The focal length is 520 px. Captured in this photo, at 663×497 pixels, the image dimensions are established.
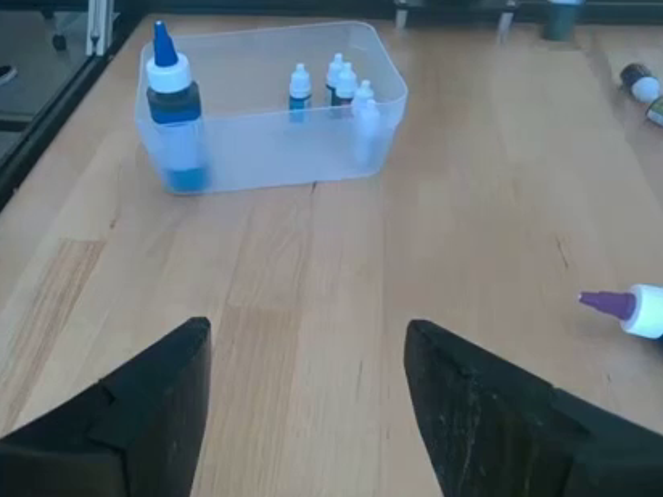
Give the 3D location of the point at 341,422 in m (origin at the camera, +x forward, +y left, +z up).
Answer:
(0.266, -0.004, -0.089)

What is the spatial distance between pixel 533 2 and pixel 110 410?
634 millimetres

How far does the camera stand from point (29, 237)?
1.131 feet

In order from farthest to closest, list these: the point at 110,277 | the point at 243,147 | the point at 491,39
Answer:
the point at 491,39 > the point at 243,147 > the point at 110,277

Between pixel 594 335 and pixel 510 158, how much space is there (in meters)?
0.16

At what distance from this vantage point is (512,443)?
0.230ft

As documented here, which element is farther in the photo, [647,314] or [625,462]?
[647,314]

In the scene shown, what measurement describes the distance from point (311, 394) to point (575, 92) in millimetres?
380

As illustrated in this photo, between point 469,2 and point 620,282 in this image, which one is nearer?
point 620,282

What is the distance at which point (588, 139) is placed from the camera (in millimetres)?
445

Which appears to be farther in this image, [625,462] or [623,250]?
[623,250]

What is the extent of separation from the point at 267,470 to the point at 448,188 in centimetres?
24.2

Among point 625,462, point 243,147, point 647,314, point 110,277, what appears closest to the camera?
point 625,462

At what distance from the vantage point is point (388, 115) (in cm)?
36.0

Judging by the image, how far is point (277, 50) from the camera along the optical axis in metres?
0.48

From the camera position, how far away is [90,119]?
44.8cm

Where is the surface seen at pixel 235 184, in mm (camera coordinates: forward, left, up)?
(380, 72, 47)

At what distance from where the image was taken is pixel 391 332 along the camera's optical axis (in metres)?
0.31

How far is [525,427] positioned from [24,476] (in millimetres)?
56

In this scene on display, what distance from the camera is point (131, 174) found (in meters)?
0.40

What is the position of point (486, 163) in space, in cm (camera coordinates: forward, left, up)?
(42.0, -11.6, 6.5)

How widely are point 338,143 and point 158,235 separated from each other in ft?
0.46

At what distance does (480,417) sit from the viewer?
0.255 ft
